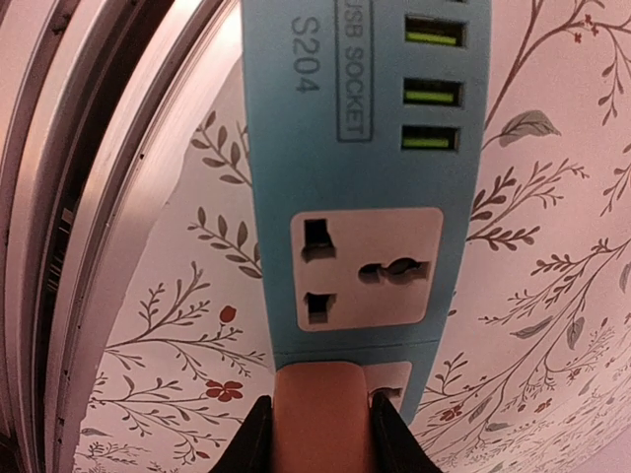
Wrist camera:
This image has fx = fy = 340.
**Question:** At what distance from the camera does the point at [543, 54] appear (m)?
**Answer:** ~0.08 m.

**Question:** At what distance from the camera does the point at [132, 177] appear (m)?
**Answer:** ~0.09 m.

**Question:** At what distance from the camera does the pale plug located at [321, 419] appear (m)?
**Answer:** ~0.08 m.

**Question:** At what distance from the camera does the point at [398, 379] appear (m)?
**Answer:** ~0.10 m.

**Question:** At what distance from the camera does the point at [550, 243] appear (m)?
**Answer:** ~0.12 m.

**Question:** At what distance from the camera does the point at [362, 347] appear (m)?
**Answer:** ~0.09 m.

